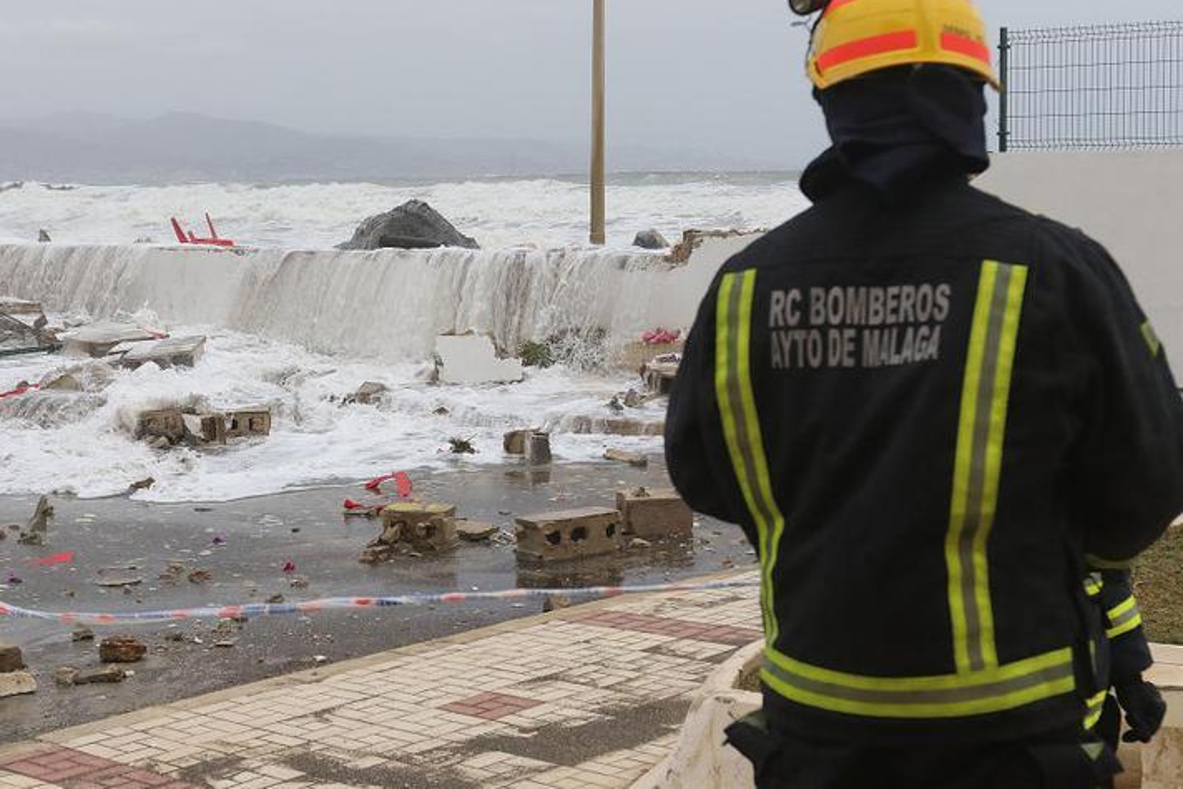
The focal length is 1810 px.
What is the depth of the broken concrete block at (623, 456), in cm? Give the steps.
Edge pixels: (603, 453), (649, 462)
Actual size ≈ 37.4 cm
Size in the image = sqrt((649 - 603)^2 + (462 - 453)^2) = 47 px
Distance = focal length * actual size / size in the image = 1810 * 37.4 / 47 = 1440.3 cm
